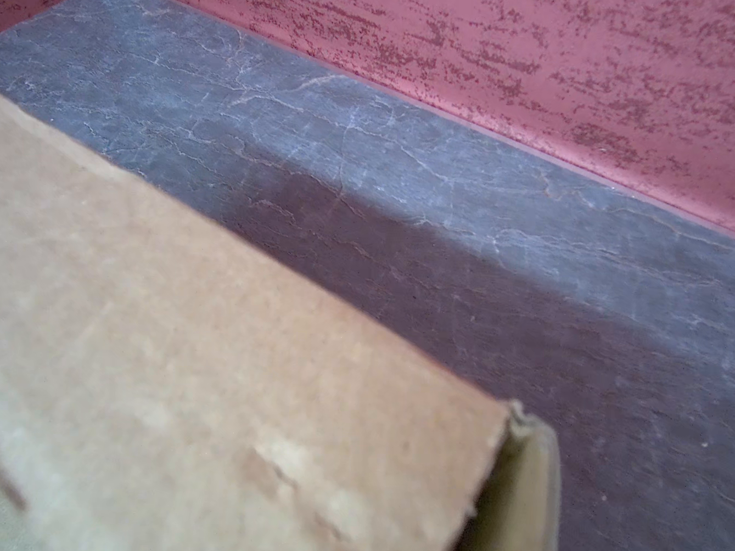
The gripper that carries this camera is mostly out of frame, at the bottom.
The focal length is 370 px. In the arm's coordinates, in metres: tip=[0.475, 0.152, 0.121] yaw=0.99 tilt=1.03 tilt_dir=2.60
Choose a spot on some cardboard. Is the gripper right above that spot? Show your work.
Cardboard: pixel (51, 297)
Where the gripper would land: (373, 547)
Offset right in the image: about -0.046 m
Offset up in the image: about 0.028 m
Image right, in the arm's axes = (cos(yaw), sin(yaw)) = (cos(0.99), sin(0.99)) = (0.549, 0.836)
Image up, in the arm's axes = (-sin(yaw), cos(yaw)) = (-0.836, 0.549)
Move = offset right * image right + offset up * image up = -0.046 * (0.549, 0.836) + 0.028 * (-0.836, 0.549) = (-0.049, -0.023) m
Target = tip + move = (0.475, 0.152) + (-0.049, -0.023) = (0.426, 0.129) m
Length of the move = sqrt((-0.049)^2 + (-0.023)^2) = 0.054 m
Lined up (within 0.02 m)? 0.054 >= 0.02, so no
